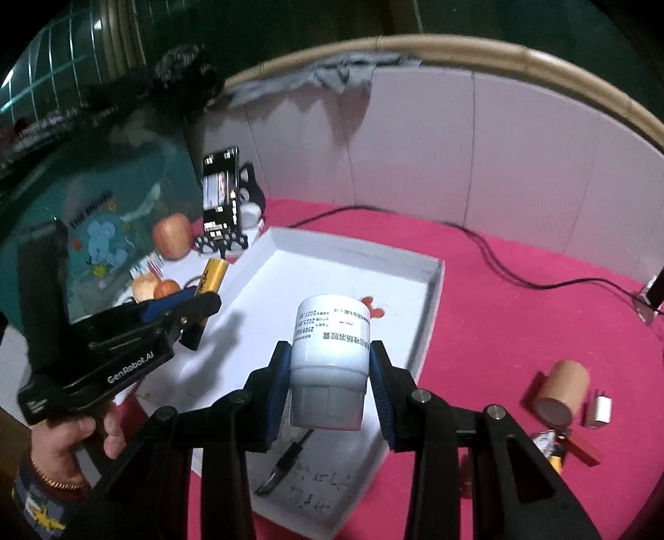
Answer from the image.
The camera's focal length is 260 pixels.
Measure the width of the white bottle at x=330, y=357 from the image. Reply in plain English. Best guess: 3.4 cm.
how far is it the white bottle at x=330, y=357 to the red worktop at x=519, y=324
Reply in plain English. Estimated: 26.7 cm.
